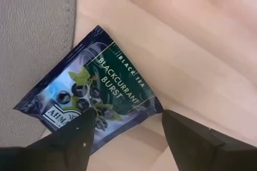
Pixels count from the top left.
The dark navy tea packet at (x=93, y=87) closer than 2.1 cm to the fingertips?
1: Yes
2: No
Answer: 2
